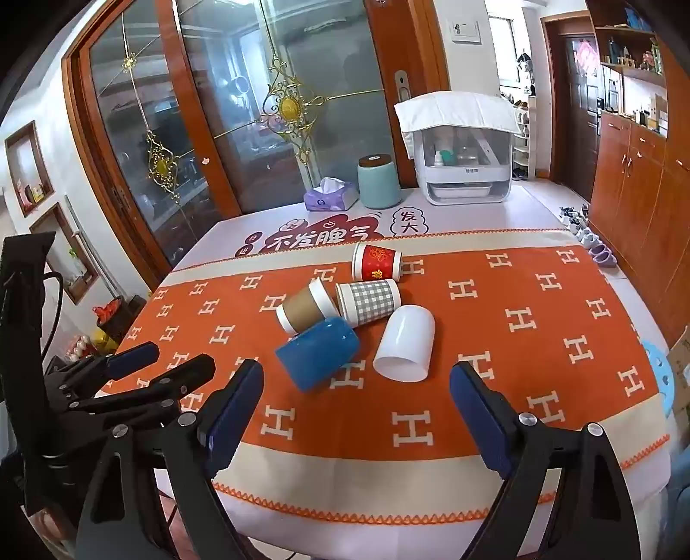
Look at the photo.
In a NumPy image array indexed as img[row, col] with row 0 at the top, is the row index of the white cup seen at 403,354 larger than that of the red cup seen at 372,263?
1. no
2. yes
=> 2
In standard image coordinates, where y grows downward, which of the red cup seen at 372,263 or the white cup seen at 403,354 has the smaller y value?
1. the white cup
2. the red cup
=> 2
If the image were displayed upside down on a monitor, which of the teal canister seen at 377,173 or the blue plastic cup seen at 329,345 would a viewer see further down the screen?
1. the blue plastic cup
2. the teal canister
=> 2
